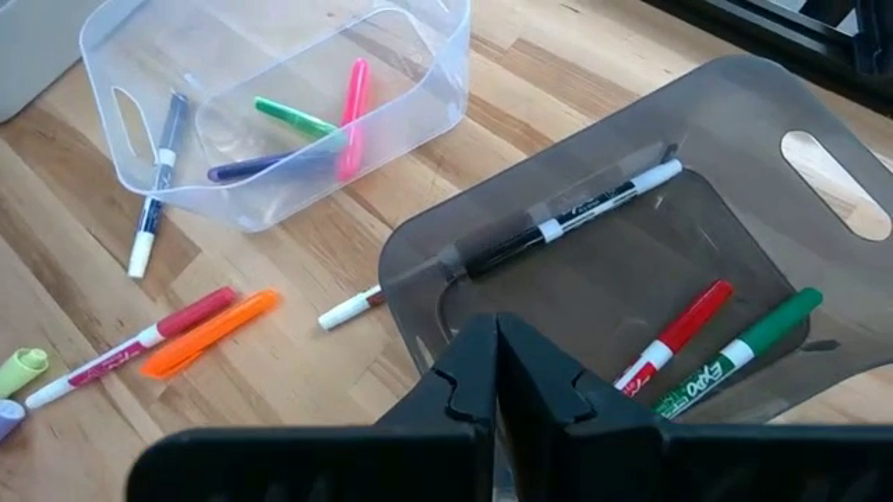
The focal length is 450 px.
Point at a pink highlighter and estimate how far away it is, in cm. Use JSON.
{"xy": [357, 88], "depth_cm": 30.7}
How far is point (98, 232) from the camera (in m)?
0.308
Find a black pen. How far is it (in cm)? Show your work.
Position in the image: (537, 236)
Edges: (466, 271), (681, 166)
Size in pixels = sqrt((681 - 466)^2 + (271 - 166)^2) = 239 px
Real size ≈ 13.7 cm
Distance from the camera = focal length * real size / size in pixels = 450 * 13.7 / 239 = 25.8 cm
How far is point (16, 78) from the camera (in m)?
0.329
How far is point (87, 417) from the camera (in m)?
0.268
